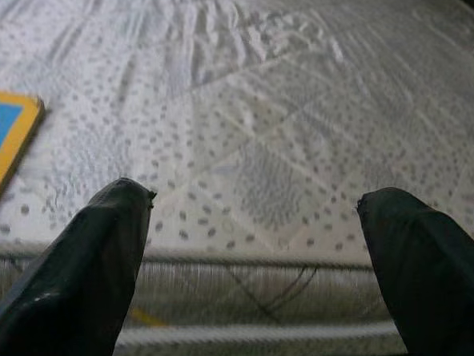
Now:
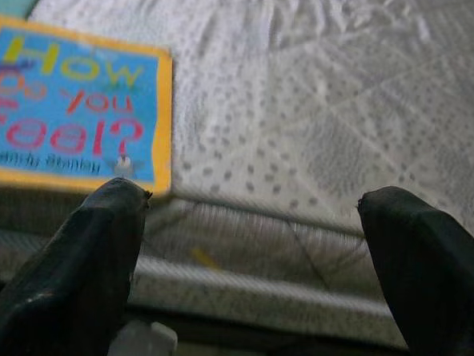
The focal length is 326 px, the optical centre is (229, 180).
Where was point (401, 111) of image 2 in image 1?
[326, 131]
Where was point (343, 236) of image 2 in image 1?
[284, 269]
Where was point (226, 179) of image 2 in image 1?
[157, 230]
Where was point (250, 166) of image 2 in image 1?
[182, 212]
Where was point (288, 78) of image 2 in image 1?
[214, 114]
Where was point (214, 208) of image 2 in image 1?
[147, 265]
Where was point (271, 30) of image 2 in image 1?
[193, 67]
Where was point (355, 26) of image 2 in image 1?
[275, 53]
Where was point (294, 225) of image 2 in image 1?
[233, 268]
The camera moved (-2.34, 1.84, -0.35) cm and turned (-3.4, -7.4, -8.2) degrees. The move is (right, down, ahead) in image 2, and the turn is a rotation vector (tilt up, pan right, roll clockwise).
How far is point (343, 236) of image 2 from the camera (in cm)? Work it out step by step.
Match in image 1: (284, 269)
Lens distortion: small
With the camera's turn undone = (284, 269) rotated by (3.4, 7.4, 8.2) degrees = (315, 261)
Shift in x = 315 - 343 = -28 px
Pixels from centre = 315 - 229 = 86 px
Depth = (focal length * move right - pixels from centre * move ahead) / shift = (326 * (-2.34) - 86 * (-0.35)) / (-28) = (-762.84 - (-30.1)) / (-28) = -732.74 / (-28) = 26.2 cm
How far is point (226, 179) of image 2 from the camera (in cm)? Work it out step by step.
Match in image 1: (157, 230)
Lens distortion: small
With the camera's turn undone = (157, 230) rotated by (3.4, 7.4, 8.2) degrees = (196, 202)
Shift in x = 196 - 226 = -30 px
Pixels from centre = 196 - 229 = -33 px
Depth = (focal length * move right - pixels from centre * move ahead) / shift = (326 * (-2.34) - (-33) * (-0.35)) / (-30) = (-762.84 - 11.55) / (-30) = -774.39 / (-30) = 25.8 cm
